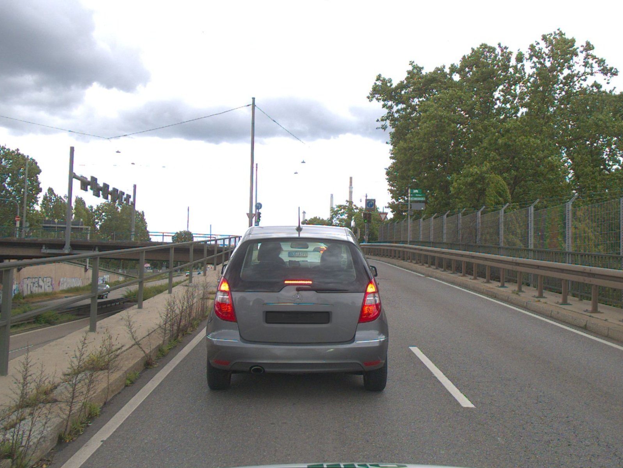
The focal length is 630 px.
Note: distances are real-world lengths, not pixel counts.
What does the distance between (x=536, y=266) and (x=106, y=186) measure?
5624 centimetres

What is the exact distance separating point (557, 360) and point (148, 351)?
4.90 metres

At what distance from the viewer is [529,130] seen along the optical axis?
37.3m

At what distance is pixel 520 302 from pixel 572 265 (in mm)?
1832

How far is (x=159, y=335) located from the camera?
8.34m

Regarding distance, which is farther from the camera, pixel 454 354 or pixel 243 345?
pixel 454 354

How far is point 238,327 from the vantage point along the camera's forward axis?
18.7 feet

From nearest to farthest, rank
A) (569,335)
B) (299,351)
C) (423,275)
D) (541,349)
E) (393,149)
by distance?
1. (299,351)
2. (541,349)
3. (569,335)
4. (423,275)
5. (393,149)

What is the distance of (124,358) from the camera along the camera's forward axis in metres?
6.31

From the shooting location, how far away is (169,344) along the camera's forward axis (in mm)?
8067

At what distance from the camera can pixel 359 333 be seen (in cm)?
567

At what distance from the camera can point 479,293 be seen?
16287mm

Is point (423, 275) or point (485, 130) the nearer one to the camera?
point (423, 275)

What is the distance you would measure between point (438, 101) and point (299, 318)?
1259 inches

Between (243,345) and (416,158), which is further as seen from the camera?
(416,158)

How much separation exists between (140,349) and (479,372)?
12.9 ft

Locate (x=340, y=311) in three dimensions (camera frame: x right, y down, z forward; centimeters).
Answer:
(27, 67, 568)

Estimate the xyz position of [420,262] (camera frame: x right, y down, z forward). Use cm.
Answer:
(518, 128, 2987)

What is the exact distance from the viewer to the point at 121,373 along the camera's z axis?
5.81 meters

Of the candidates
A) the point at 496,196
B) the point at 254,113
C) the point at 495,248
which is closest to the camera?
the point at 495,248

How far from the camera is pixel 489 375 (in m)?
7.03

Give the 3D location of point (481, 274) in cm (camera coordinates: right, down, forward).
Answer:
(570, 129, 2100)

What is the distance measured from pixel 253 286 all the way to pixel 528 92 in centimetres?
3789
